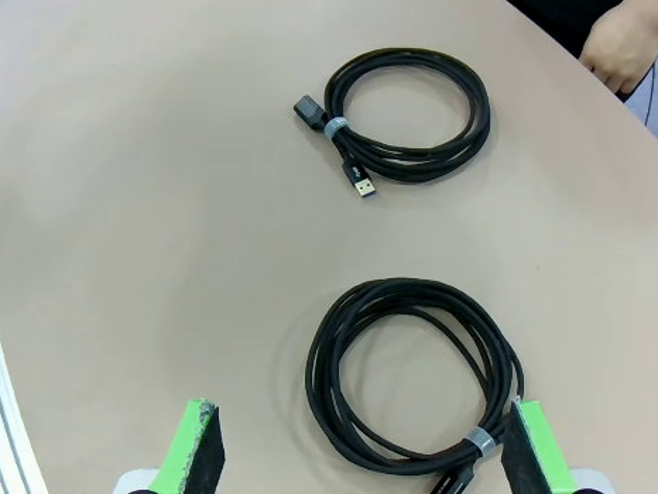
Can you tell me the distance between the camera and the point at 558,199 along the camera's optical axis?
1.260 ft

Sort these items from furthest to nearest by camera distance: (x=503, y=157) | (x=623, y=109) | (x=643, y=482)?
(x=623, y=109)
(x=503, y=157)
(x=643, y=482)

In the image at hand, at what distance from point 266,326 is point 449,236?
5.87 inches

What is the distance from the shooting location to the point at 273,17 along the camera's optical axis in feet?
1.654

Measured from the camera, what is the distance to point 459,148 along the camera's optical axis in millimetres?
392

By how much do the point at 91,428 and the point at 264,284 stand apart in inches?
6.38

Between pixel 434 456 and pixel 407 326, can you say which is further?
pixel 407 326

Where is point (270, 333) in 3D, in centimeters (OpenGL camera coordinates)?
(-4.0, -5.9, -34.1)

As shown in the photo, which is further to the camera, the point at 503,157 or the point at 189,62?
the point at 189,62

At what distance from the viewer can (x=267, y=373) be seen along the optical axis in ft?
1.075

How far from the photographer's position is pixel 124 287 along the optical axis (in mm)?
362

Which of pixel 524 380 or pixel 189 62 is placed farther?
pixel 189 62

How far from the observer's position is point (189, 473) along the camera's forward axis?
0.330 feet

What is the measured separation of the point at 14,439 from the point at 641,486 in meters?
0.580

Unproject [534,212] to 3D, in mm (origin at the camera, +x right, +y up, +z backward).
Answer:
(161, 29, -379)

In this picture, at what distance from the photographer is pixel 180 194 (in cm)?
40.0

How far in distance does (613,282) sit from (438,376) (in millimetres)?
160

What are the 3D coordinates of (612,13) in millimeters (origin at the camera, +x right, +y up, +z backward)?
(346, 298, -520)

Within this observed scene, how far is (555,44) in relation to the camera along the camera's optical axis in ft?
1.564

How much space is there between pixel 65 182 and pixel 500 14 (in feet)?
1.550

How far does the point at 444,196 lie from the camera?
38.7 centimetres

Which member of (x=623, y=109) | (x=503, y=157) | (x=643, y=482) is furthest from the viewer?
(x=623, y=109)

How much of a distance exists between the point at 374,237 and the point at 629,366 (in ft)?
0.694
